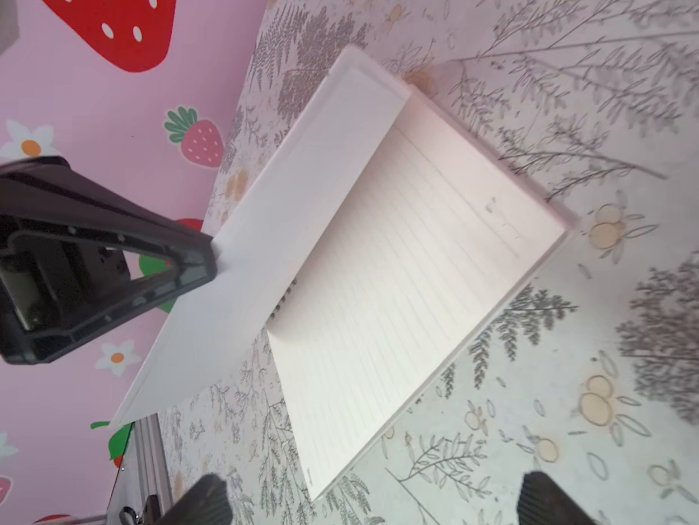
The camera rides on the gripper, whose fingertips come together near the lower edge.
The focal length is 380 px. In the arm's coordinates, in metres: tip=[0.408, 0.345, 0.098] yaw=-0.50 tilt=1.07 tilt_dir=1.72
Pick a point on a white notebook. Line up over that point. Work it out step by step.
White notebook: at (438, 235)
Going straight down, the gripper lands at: (532, 468)
Error right in the picture ≈ -0.038 m
Error up in the picture ≈ 0.106 m
Picture right, in the arm's axes = (cos(yaw), sin(yaw)) = (cos(-0.50), sin(-0.50)) = (0.878, -0.479)
Picture up, in the arm's axes = (-sin(yaw), cos(yaw)) = (0.479, 0.878)
Move = error right * picture right + error up * picture up = -0.038 * (0.878, -0.479) + 0.106 * (0.479, 0.878) = (0.017, 0.111) m
Target = tip + move = (0.408, 0.345) + (0.017, 0.111) = (0.425, 0.456) m
Length of the move = sqrt(0.017^2 + 0.111^2) = 0.112 m
Lined up to begin with (within 0.02 m)? 0.112 >= 0.02, so no
